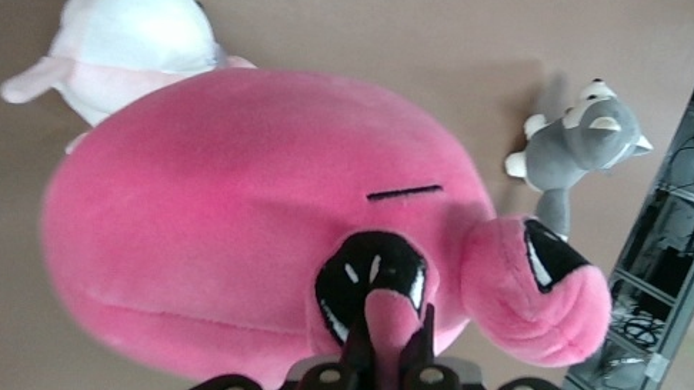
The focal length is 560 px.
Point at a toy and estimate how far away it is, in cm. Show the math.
Position in the image: (247, 210)
Opposite edges: (75, 149), (586, 357)
Span in the image = sqrt((586 - 75)^2 + (357 - 149)^2) = 552 px
Real span ≈ 17.9 cm
Depth = focal length * real span / span in the image = 560 * 17.9 / 552 = 18.2 cm
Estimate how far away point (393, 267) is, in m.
0.153
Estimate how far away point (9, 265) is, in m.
0.494
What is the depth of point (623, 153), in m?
0.799
